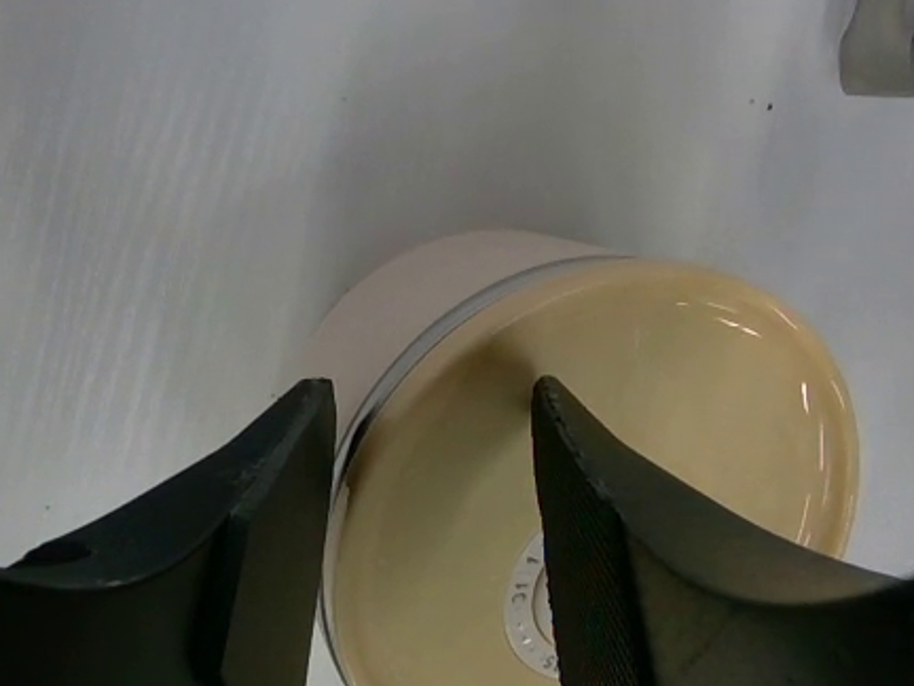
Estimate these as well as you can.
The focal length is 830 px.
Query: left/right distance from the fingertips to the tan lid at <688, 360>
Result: Around 5.0 cm to the right.
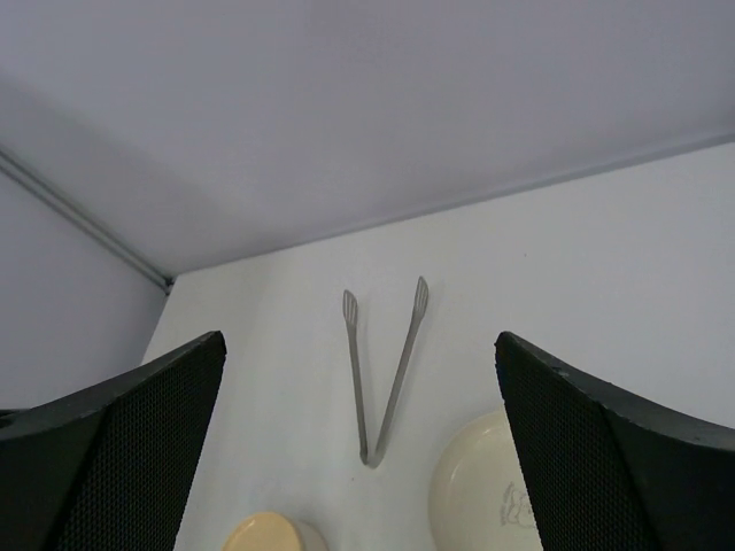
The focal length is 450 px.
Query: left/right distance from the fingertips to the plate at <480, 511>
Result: Around 12.5 cm to the right.
